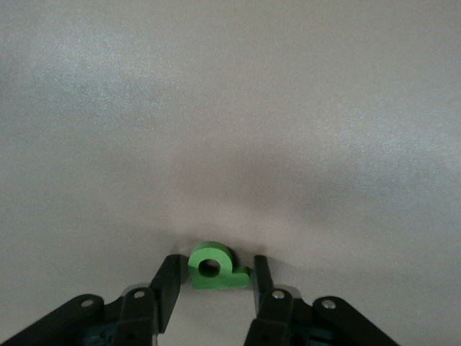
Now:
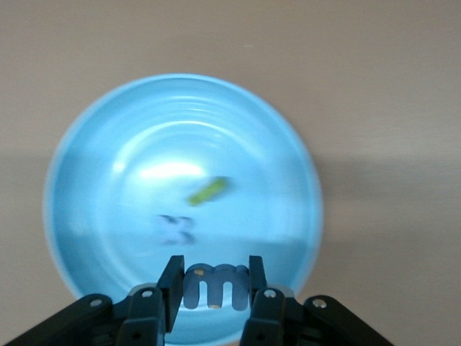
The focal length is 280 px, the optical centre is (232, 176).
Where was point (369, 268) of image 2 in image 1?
[36, 103]
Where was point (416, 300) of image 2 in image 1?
[98, 166]
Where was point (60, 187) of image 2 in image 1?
out of view
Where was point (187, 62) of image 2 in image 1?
out of view
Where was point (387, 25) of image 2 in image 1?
out of view
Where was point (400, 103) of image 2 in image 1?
out of view
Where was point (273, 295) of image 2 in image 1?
on the gripper
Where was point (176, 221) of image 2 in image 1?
out of view
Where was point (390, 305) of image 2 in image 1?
[61, 167]
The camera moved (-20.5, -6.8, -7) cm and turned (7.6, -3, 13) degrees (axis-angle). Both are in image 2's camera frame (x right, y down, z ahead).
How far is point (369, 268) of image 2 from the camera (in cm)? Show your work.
Same point in image 1: (36, 103)
Lens distortion: small
With the camera's turn undone = (36, 103) rotated by (-7.6, 3, -13) degrees = (53, 185)
Parallax in x = 53 − 369 = -316 px
Pixels from centre = 53 − 232 = -179 px
Depth = (focal length × move right − pixels from centre × move ahead) / parallax = (280 × (-20.5) − (-179) × (-7)) / (-316) = (-5740 − 1253) / (-316) = -6993 / (-316) = 22.1 cm
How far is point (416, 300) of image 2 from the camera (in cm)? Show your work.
Same point in image 1: (98, 166)
Lens distortion: small
With the camera's turn undone = (98, 166) rotated by (-7.6, 3, -13) degrees = (119, 231)
Parallax in x = 119 − 416 = -297 px
Pixels from centre = 119 − 232 = -113 px
Depth = (focal length × move right − pixels from centre × move ahead) / parallax = (280 × (-20.5) − (-113) × (-7)) / (-297) = (-5740 − 791) / (-297) = -6531 / (-297) = 22.0 cm
